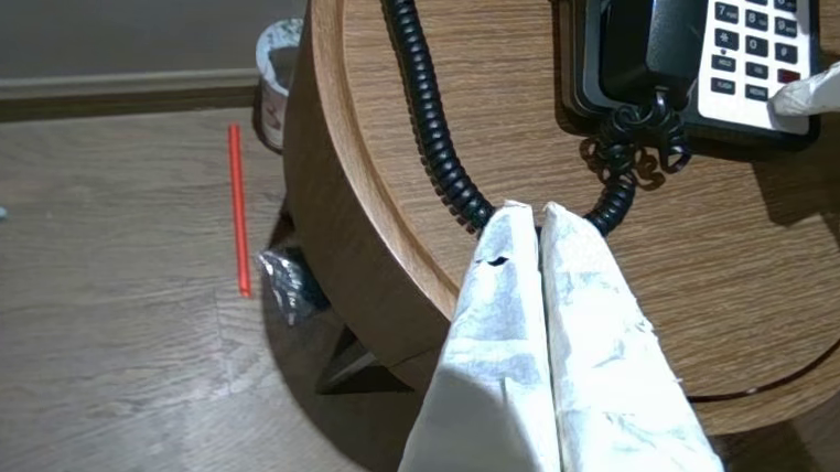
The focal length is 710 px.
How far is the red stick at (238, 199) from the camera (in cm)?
95.8
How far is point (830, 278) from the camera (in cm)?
42.9
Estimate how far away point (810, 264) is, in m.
0.428
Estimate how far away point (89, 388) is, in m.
0.811
